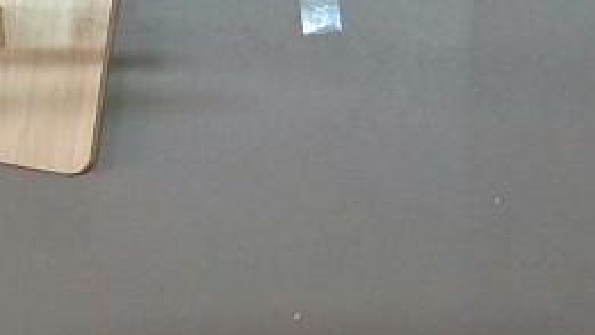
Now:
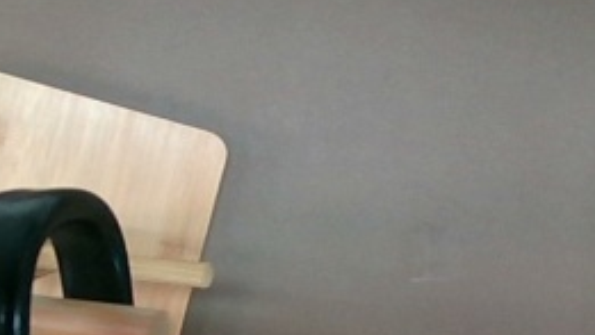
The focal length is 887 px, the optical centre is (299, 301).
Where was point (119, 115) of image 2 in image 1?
out of view
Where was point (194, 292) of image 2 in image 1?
[109, 64]
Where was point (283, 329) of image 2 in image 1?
[193, 91]
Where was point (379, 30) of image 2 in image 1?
out of view
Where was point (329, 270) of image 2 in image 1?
[228, 32]
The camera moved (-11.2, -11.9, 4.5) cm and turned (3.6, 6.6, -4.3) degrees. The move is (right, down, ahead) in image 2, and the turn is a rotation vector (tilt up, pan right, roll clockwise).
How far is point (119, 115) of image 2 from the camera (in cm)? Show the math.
Same point in image 1: out of view, so can't triangulate
Depth by eye ≈ 47.9 cm
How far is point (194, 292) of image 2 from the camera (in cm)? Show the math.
Same point in image 1: (109, 64)
Lens distortion: small
With the camera's turn undone = (109, 64) rotated by (-3.6, -6.6, 4.3) degrees = (20, 99)
Parallax in y = 99 - 292 = -193 px
Pixels from centre = 99 - 301 = -202 px
Depth = (focal length * move down - pixels from centre * move ahead) / parallax = (887 * (-11.9) - (-202) * 4.5) / (-193) = (-10555.3 - (-909)) / (-193) = -9646.3 / (-193) = 50.0 cm
